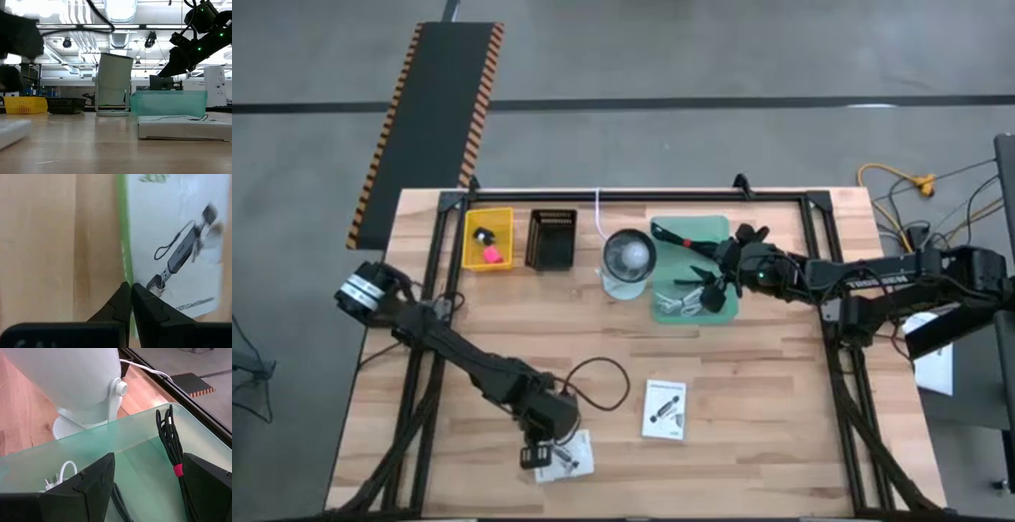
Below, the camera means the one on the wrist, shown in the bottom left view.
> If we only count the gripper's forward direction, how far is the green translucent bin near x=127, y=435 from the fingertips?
13.6cm
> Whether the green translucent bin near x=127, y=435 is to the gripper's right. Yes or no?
no
